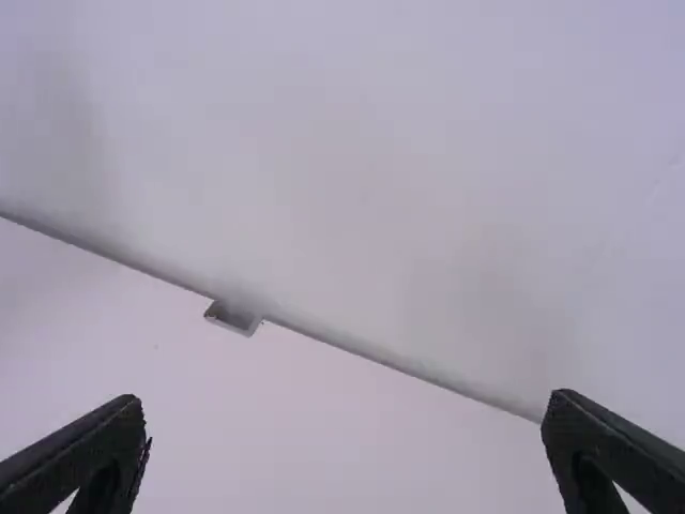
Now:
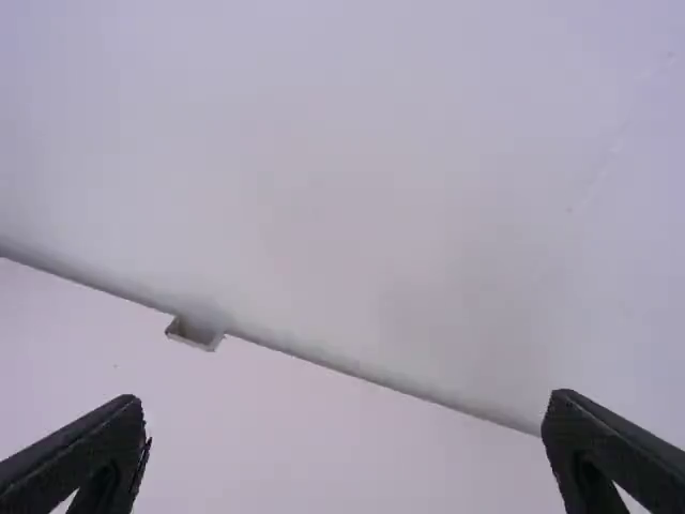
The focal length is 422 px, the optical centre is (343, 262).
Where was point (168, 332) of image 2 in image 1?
[207, 315]
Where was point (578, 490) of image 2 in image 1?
on the gripper
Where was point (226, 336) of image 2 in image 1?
[264, 321]
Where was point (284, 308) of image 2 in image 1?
[319, 297]
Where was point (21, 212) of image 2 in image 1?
[75, 197]
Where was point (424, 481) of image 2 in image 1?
[450, 467]
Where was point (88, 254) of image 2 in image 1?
[134, 238]
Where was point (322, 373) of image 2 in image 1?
[354, 359]
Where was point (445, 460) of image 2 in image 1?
[471, 449]
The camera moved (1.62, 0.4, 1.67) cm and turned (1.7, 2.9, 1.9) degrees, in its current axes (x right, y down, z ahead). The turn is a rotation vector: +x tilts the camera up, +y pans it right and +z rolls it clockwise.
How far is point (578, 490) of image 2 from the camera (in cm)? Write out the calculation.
In image 1: it moves with the camera, so can't triangulate
Estimated depth: about 8.2 cm
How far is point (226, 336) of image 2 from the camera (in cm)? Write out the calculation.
In image 1: (264, 321)
Lens distortion: small
With the camera's turn undone = (264, 321) rotated by (-1.7, -2.9, -1.9) degrees = (243, 338)
Disparity in x = 243 - 226 = 17 px
Pixels from centre = 243 - 343 = -100 px
Depth = (focal length * move right - pixels from centre * move ahead) / disparity = (422 * 1.62 - (-100) * 1.67) / 17 = (683.64 - (-167)) / 17 = 850.64 / 17 = 50.0 cm
